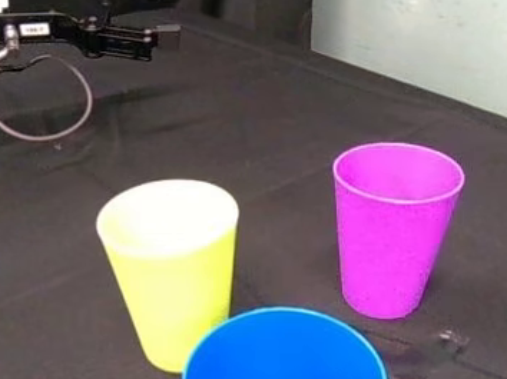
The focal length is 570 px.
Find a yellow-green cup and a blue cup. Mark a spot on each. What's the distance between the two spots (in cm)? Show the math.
Yellow-green cup: pixel (171, 269), depth ≈ 23.3 cm
Blue cup: pixel (285, 372), depth ≈ 21.4 cm
Offset across the image ≈ 6.0 cm
Depth offset = 23.3 - 21.4 = 1.9 cm
Straight-line distance = √(offset across the image² + depth offset²) = √(6.0² + 1.9²) = 6.3 cm
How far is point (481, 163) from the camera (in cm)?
45.2
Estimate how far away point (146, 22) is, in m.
0.846
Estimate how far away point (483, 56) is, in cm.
79.9
